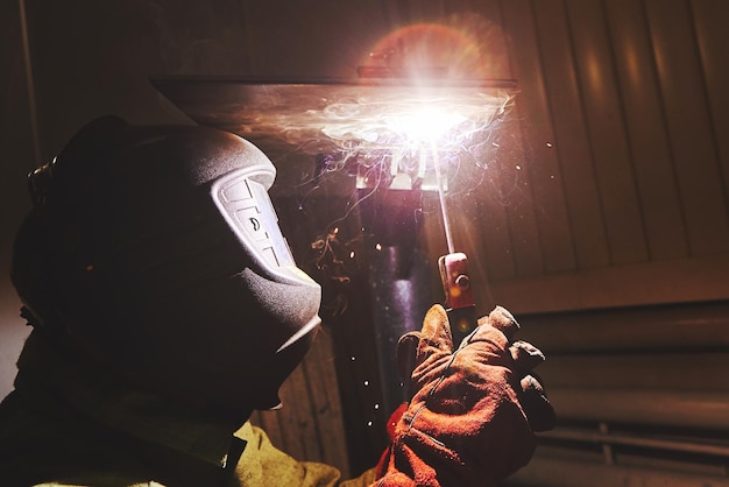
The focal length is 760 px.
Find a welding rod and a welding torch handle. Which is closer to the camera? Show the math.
Welding rod: pixel (443, 203), depth ≈ 102.9 cm
Welding torch handle: pixel (458, 295), depth ≈ 92.3 cm
Depths: 92.3 < 102.9
Closer to the camera: welding torch handle
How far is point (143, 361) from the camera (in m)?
0.829
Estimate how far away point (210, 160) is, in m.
0.884
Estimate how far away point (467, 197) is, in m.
1.314
